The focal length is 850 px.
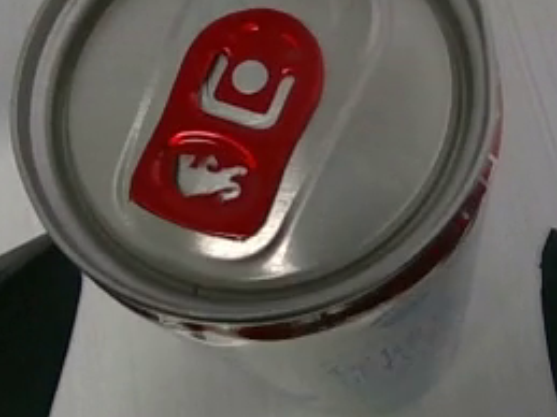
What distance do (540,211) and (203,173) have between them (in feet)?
0.472

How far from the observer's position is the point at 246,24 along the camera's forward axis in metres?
0.088

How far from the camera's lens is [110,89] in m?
0.092

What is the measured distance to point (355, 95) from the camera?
85 millimetres

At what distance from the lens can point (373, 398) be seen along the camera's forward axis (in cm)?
20.1

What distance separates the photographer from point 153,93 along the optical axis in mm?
90

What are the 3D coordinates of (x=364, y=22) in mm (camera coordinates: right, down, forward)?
(9, -19, 86)

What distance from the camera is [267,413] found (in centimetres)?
20.8

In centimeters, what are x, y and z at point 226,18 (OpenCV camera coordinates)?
(-0.5, -2.0, 8.9)

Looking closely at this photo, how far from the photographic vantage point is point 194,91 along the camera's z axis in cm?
8.8

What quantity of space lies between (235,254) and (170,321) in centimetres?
1.0

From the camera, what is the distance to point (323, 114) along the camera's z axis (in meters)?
0.085

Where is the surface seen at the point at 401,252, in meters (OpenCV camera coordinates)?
(0.012, 0.004, 0.083)

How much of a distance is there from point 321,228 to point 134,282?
19 millimetres

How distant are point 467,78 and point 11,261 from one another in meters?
0.073

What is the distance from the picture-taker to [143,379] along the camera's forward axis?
0.705ft

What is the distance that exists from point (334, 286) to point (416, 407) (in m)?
0.129
